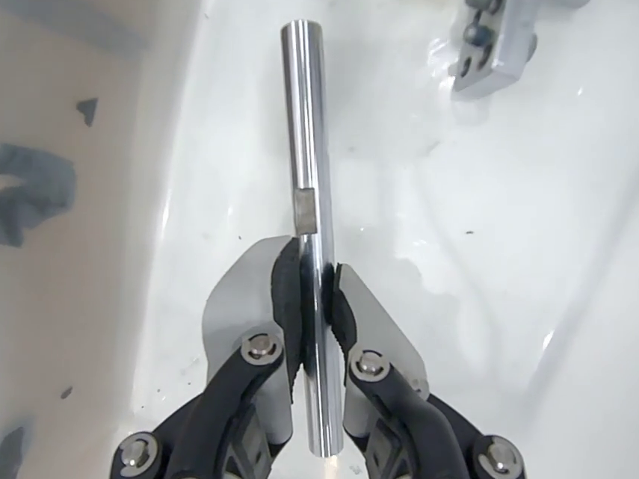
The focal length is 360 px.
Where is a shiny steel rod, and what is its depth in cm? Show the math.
Pixel: (306, 117)
Endpoints: (300, 19), (327, 456)
Size in the image = √((327 - 300)² + (456 - 19)²) = 438 px
Actual size ≈ 14.8 cm
Distance from the camera = focal length · actual size / size in the image = 360 · 14.8 / 438 = 12.2 cm
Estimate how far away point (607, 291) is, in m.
0.130
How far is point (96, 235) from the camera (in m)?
0.131
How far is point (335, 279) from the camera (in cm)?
11.9
